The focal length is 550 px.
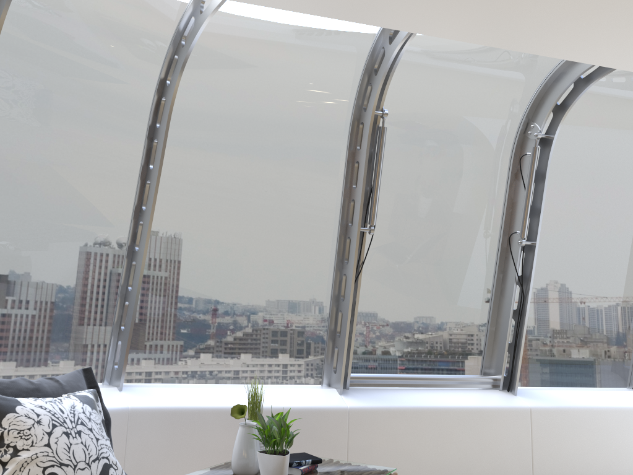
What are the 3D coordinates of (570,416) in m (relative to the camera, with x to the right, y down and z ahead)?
(2.09, 1.47, 4.50)

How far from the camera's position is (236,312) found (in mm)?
4306

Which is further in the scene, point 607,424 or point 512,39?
point 607,424

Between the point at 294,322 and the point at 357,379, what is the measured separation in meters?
0.68

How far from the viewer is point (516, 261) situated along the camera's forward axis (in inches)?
181

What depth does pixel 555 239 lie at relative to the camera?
4.90 m

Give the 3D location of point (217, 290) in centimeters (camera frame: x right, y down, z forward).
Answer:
(-77, 41, 425)

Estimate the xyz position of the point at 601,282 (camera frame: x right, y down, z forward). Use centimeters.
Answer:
(264, 41, 507)

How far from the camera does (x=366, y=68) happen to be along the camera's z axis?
13.3 ft

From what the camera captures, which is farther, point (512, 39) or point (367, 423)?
point (367, 423)

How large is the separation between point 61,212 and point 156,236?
27.0 inches

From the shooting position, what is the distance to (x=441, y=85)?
168 inches

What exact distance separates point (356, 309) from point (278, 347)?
27.9 inches

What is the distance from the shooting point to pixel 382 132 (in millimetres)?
4085

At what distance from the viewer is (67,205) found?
367cm

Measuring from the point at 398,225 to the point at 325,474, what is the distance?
2.21 meters

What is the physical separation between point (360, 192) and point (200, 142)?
125 cm

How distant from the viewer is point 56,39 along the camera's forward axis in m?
3.38

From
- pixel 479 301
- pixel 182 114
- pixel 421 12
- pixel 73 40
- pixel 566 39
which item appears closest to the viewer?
pixel 421 12

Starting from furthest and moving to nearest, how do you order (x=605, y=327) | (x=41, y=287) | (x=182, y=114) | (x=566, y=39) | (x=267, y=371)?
1. (x=605, y=327)
2. (x=267, y=371)
3. (x=182, y=114)
4. (x=41, y=287)
5. (x=566, y=39)

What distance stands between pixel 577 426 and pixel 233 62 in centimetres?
395

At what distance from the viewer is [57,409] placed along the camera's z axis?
197cm

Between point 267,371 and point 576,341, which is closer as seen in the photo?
point 267,371
